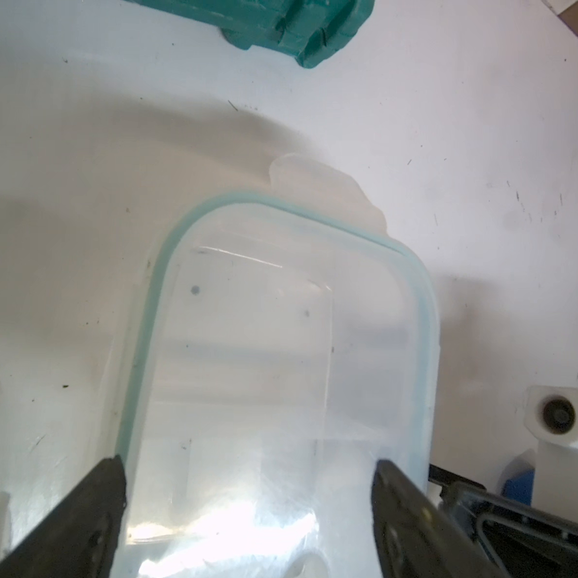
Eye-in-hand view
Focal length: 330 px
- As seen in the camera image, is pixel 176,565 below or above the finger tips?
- below
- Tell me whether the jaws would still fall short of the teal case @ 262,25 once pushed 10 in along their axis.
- no
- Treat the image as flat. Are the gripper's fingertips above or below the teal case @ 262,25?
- below
